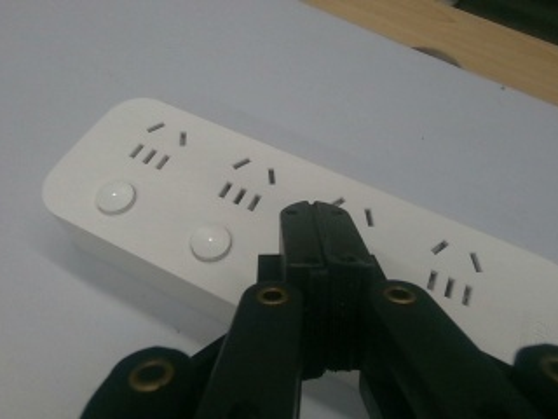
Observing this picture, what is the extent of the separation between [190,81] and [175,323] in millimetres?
140

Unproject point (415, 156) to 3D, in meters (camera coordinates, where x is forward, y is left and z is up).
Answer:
(0.206, -0.074, 0.029)

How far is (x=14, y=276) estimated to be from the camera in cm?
15.7

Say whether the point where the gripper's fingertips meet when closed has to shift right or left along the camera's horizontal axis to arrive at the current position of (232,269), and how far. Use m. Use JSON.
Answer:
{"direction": "left", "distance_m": 0.022}

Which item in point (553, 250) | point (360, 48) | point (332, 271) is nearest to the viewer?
point (332, 271)

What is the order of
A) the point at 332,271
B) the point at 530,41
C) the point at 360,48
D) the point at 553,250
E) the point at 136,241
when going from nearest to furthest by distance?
the point at 332,271, the point at 136,241, the point at 553,250, the point at 360,48, the point at 530,41

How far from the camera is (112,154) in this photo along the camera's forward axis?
0.152 meters

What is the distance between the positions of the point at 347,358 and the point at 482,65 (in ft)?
0.892

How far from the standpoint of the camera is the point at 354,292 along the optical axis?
0.076 meters

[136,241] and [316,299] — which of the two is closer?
[316,299]

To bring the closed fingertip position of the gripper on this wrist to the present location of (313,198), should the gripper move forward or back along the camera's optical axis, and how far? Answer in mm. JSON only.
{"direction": "forward", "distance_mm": 37}

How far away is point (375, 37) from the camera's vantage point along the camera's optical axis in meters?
0.254

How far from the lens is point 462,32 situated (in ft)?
0.961

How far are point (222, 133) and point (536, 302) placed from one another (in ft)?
0.443

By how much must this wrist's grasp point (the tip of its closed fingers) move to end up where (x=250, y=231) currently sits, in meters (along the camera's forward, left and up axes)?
(0.028, 0.017, -0.002)

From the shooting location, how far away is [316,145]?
204 mm

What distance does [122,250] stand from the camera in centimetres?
13.5

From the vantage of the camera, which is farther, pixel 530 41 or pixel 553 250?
pixel 530 41

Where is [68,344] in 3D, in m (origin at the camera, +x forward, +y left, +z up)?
(0.145, 0.082, -0.053)

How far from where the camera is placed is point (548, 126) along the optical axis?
0.224 m

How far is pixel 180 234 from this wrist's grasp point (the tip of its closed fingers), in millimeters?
49

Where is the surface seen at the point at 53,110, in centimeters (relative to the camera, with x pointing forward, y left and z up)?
(20.3, 12.4, 5.4)

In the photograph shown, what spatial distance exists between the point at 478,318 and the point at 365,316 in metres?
0.080

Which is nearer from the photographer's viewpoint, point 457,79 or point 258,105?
point 258,105

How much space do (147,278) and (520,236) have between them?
17.5cm

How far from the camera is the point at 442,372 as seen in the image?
5.3cm

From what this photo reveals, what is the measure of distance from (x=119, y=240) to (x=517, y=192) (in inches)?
7.63
